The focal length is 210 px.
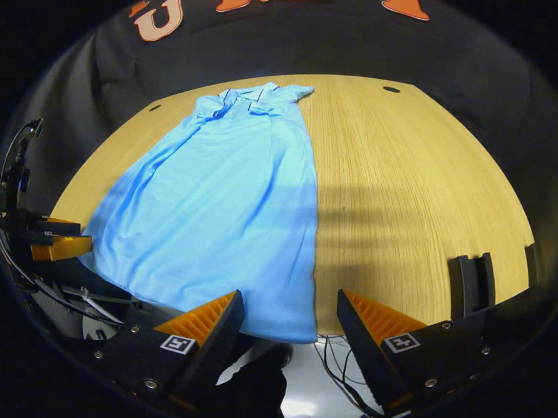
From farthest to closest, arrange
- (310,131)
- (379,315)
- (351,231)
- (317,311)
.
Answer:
(310,131) → (351,231) → (317,311) → (379,315)

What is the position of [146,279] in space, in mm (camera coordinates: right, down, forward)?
(-139, 83, 164)

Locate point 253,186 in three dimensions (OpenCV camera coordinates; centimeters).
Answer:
(-2.9, -2.8, 22.2)

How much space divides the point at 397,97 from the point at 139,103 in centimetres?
98.6

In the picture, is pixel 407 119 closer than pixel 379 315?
No

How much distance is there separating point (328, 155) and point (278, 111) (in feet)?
0.503

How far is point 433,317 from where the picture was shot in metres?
0.111

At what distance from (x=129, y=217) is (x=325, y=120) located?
347 millimetres

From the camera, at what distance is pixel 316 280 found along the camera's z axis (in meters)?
0.156

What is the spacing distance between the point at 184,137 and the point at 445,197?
1.363 feet

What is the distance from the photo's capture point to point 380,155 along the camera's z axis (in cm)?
23.6

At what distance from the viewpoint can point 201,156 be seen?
0.920 ft

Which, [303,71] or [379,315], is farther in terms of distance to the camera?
[303,71]

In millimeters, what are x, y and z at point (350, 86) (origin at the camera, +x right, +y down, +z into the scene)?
(190, -381, 426)

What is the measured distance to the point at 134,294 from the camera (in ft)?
0.511

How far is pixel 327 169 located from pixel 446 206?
6.10 inches

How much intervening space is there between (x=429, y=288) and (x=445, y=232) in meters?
0.072

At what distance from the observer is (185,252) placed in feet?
0.595

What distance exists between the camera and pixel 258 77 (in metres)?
0.565

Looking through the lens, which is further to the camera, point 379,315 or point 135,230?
point 135,230

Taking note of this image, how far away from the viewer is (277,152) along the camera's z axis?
0.248 metres

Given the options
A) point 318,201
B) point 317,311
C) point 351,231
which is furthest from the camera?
point 318,201

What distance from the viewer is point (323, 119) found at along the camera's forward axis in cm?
30.7
